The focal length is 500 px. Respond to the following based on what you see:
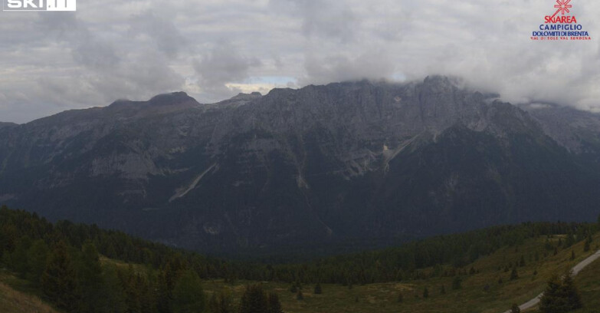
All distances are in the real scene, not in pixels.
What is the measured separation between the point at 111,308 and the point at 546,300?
61490mm

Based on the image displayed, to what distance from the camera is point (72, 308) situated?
238 ft

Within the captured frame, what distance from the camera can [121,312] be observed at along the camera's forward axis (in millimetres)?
75250

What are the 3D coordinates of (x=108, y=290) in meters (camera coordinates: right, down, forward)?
(-28.33, 19.77, 73.88)

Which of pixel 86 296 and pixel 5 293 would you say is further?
pixel 86 296

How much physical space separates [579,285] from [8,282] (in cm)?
8752

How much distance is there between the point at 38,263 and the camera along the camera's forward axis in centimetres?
7975

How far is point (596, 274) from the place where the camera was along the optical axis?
7944 cm

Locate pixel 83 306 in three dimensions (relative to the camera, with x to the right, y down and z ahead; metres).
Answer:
(-31.60, 21.91, 73.06)

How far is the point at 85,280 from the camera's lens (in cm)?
7444

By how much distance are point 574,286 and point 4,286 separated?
76179 millimetres

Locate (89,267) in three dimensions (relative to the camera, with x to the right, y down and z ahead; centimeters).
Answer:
(-3176, 1669, 7531)

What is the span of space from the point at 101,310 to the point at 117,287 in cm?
391

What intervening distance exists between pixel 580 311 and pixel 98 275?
6622 centimetres

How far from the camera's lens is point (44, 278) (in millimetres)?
72375

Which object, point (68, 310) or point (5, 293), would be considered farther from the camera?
point (68, 310)

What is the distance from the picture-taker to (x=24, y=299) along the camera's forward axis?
62500mm

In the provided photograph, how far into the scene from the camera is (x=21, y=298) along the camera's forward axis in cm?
6228

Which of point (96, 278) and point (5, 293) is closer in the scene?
point (5, 293)

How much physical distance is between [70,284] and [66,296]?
165cm

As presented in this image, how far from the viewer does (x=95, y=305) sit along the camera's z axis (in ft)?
241
